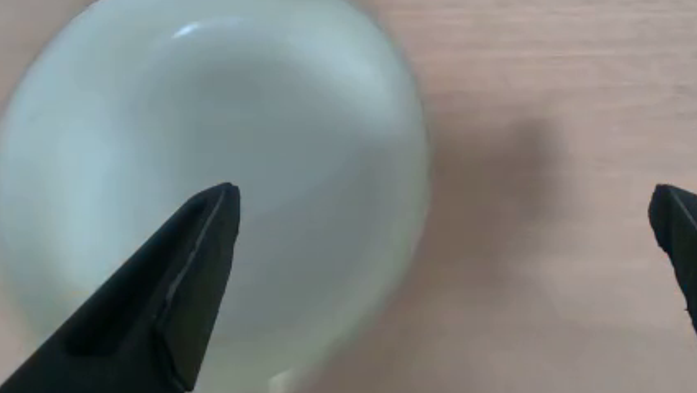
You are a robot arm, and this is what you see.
The distance between the camera and the spot at <566, 208> comes out to 177 mm.
Seen from the camera, the spot at <253, 219> lies at a depth of 202 mm.
Looking at the spot at <582, 359> and the spot at <324, 122>, what sits nearer the lens is the spot at <582, 359>.
Measured point to point, the spot at <184, 86> and the spot at <253, 219> are 59 mm apart.
The distance between the camera and the spot at <184, 86> comes out to 215 mm.
